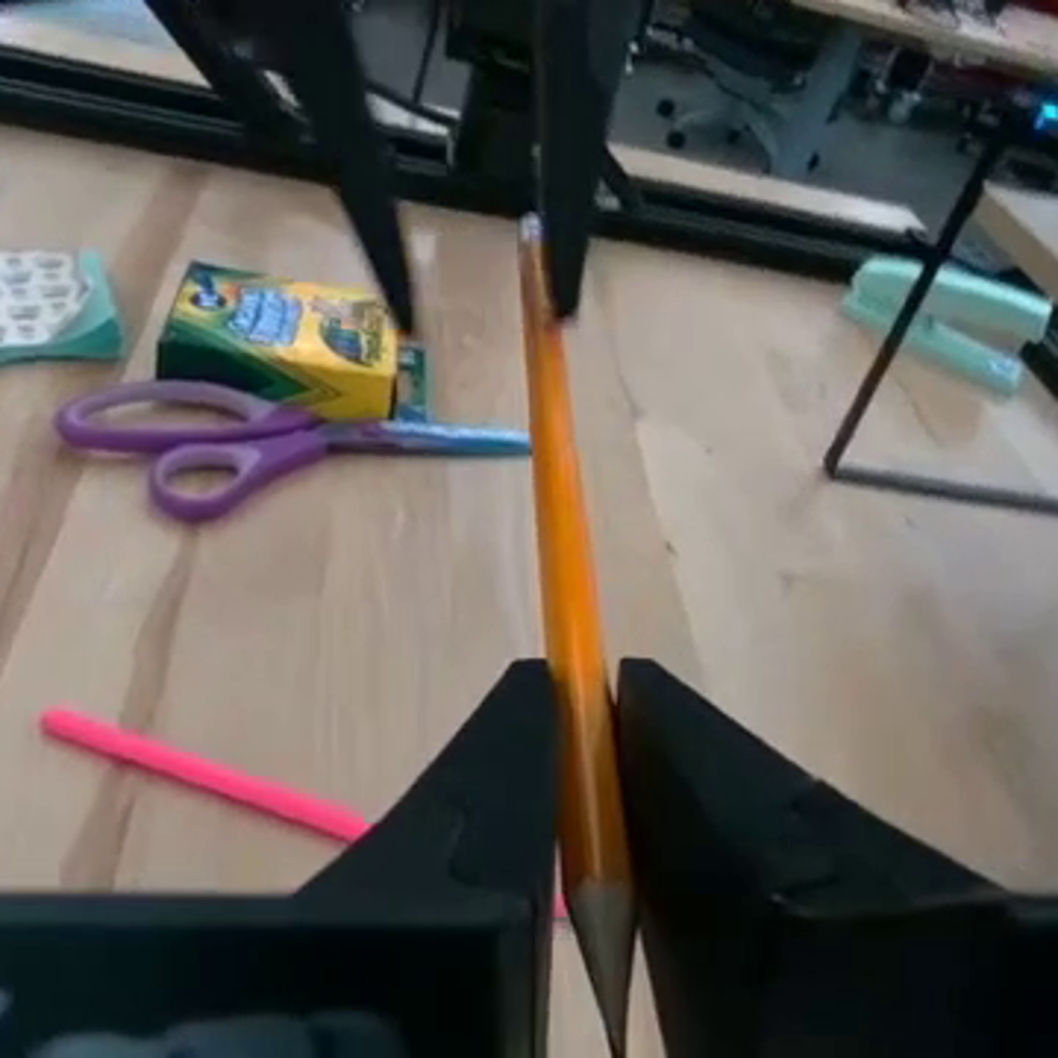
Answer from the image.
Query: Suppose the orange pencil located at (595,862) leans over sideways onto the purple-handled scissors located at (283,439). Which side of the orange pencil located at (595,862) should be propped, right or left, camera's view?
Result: left
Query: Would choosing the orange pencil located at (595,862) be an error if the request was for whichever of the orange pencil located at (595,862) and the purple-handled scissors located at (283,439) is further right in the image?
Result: no
